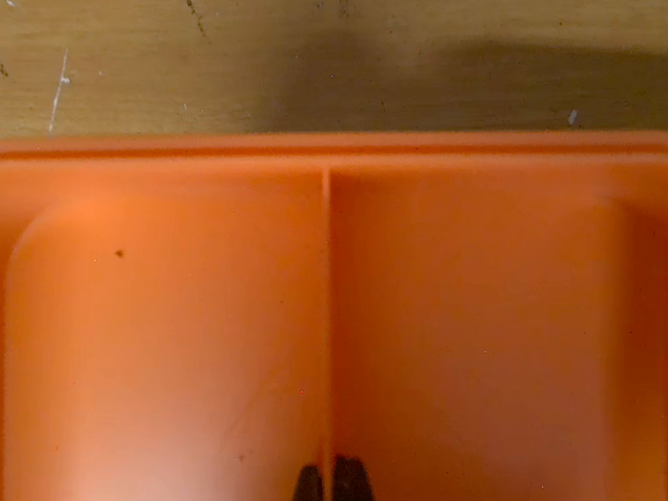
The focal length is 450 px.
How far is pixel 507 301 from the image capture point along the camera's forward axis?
0.339 ft

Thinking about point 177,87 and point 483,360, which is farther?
point 177,87

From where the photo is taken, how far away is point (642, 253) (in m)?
0.10

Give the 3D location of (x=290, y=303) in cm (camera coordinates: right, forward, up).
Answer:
(-1.0, 10.2, -1.1)

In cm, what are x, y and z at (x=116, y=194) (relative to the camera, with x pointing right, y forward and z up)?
(-4.8, 9.8, 1.2)

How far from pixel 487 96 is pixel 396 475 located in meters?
0.21

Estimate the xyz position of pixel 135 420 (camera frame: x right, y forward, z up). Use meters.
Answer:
(-0.044, 0.100, -0.035)

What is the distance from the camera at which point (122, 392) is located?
0.10 meters

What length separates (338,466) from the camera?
0.317ft

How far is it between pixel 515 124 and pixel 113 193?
22.7 cm

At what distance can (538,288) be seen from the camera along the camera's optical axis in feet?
0.34

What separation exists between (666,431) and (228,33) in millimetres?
255

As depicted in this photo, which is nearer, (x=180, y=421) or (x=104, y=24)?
(x=180, y=421)

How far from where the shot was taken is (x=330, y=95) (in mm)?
257

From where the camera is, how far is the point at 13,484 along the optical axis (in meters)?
0.10

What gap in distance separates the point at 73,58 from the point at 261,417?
0.25m

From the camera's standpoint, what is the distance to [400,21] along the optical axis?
0.26 m

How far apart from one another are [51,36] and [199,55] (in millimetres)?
88

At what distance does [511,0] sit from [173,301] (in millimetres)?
252

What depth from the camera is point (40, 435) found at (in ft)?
0.32

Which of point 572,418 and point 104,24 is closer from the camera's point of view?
point 572,418
